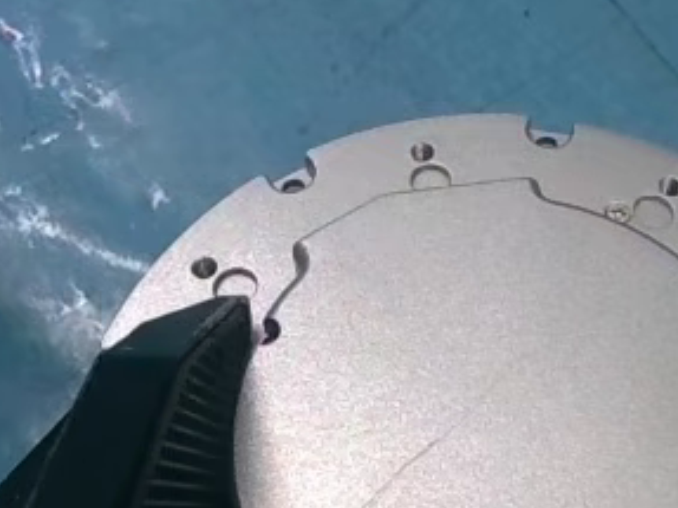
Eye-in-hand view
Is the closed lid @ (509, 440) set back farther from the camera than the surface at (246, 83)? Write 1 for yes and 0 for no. 0
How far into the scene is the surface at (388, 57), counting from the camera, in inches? The camera is 7.0in from the surface at (388, 57).
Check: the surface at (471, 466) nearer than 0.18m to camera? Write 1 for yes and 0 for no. 1
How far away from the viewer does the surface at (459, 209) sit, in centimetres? That's 10.9cm.
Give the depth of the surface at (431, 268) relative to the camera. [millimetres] I'd say 105mm.
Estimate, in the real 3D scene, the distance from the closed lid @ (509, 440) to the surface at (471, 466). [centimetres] Around 0.5cm.
